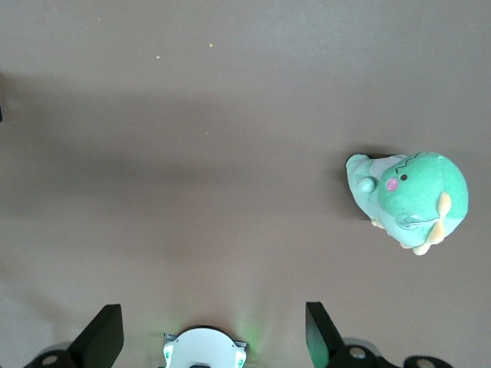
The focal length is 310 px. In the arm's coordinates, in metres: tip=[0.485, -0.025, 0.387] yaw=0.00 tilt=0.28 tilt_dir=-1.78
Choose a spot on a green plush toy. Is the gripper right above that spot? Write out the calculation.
Green plush toy: pixel (413, 195)
Where the gripper would land: (239, 142)
Offset right in the image ≈ 0.215 m
Offset up in the image ≈ -0.029 m
Image right, in the arm's axes = (cos(yaw), sin(yaw)) = (cos(0.00), sin(0.00)) = (1.000, 0.000)
Image up, in the arm's axes = (-sin(yaw), cos(yaw)) = (0.000, 1.000)
Move = offset right * image right + offset up * image up = 0.215 * (1.000, 0.000) + (-0.029) * (0.000, 1.000) = (0.215, -0.029) m
New position = tip + move = (0.485, -0.025) + (0.215, -0.029) = (0.700, -0.054) m
Length of the move = sqrt(0.215^2 + (-0.029)^2) = 0.217 m
Lined up (within 0.02 m)? 0.217 >= 0.02, so no
